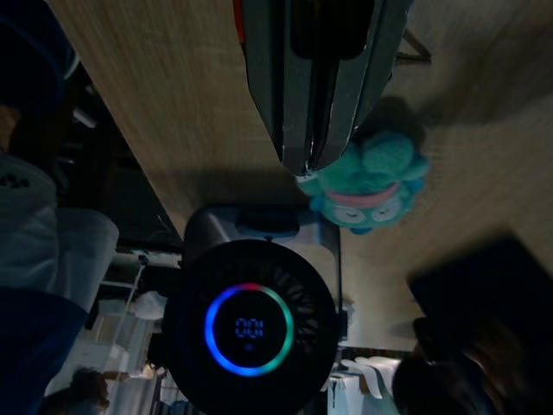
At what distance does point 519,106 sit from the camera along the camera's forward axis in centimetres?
26.0

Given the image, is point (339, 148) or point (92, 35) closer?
point (339, 148)

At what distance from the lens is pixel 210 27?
0.23 metres

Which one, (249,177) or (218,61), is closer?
(218,61)

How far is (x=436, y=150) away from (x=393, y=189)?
0.06 meters

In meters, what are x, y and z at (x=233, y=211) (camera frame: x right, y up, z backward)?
(-0.049, -0.008, -0.407)

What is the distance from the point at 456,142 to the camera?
29.2cm

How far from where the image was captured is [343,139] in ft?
0.29

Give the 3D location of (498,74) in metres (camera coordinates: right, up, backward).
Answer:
(0.151, 0.088, -0.238)

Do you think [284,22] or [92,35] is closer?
[284,22]

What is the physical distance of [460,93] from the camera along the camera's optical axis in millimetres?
252

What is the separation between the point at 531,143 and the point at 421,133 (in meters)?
0.10

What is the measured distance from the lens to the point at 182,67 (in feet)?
0.83

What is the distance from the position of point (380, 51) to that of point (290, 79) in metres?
0.02

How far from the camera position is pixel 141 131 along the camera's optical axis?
0.32 m

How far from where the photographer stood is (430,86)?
248mm

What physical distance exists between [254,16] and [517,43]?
23.0cm

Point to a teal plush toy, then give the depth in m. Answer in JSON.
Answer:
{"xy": [366, 181], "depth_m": 0.267}
